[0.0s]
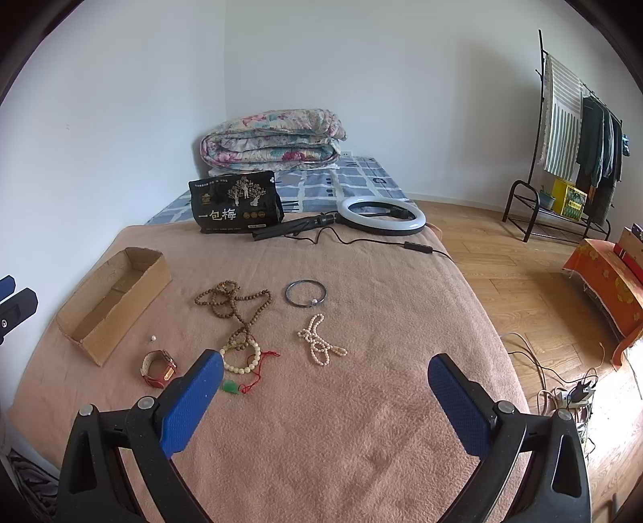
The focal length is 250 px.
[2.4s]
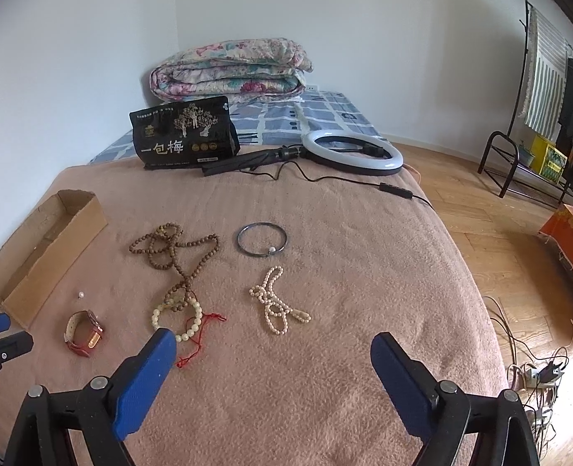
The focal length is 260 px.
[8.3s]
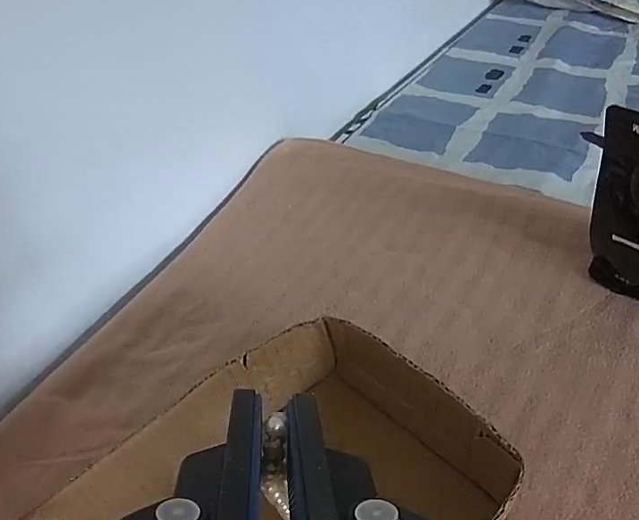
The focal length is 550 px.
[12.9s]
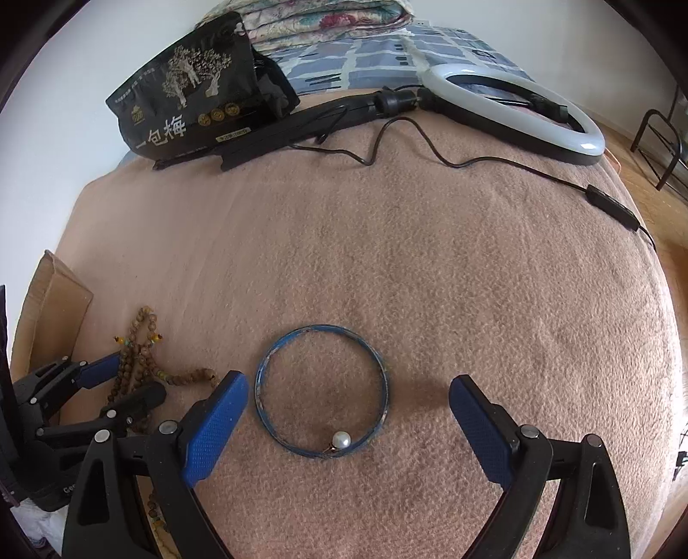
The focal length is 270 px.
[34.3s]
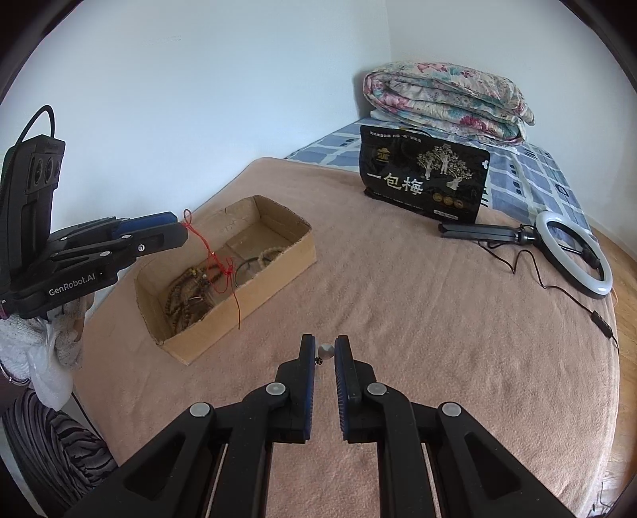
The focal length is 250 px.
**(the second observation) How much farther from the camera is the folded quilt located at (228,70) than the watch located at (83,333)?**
741 millimetres.

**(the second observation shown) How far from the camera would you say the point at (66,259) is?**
290 millimetres.

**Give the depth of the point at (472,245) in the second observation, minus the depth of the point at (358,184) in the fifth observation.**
351 millimetres.

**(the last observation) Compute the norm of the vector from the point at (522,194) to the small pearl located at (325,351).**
729 millimetres.

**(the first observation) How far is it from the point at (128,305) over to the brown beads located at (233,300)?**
200 millimetres.

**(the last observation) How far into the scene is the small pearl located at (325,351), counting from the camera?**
118 millimetres.

